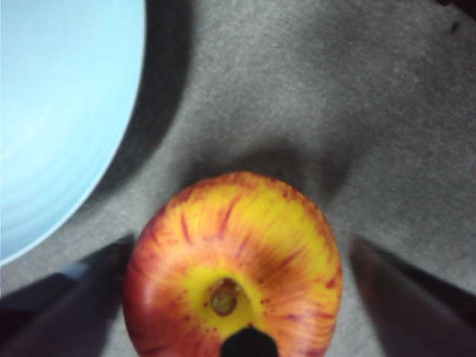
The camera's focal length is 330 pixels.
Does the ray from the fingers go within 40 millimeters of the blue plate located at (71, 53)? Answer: no
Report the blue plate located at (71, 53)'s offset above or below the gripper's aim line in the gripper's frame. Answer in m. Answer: 0.070 up
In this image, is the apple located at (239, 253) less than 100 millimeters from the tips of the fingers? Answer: yes
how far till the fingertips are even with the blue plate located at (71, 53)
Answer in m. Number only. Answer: 0.033
